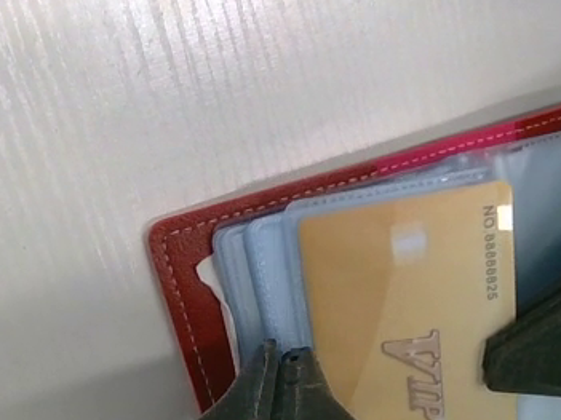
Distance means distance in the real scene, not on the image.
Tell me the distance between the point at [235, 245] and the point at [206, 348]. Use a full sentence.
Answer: The Euclidean distance from the point at [235, 245] to the point at [206, 348] measures 2.7 cm.
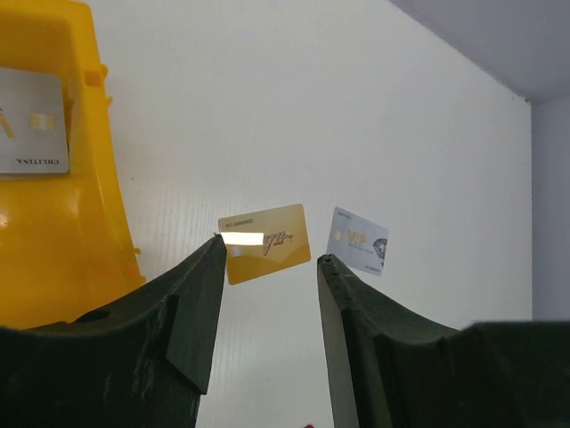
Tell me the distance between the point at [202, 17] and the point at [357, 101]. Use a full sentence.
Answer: The Euclidean distance from the point at [202, 17] to the point at [357, 101] measures 17.7 cm.
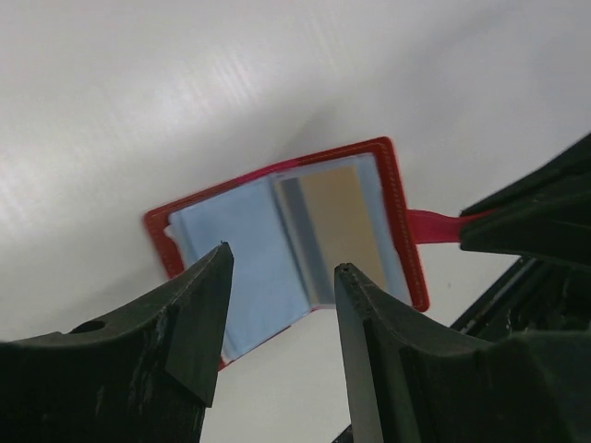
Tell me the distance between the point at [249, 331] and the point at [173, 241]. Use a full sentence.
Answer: The Euclidean distance from the point at [249, 331] to the point at [173, 241] measures 7.2 cm.
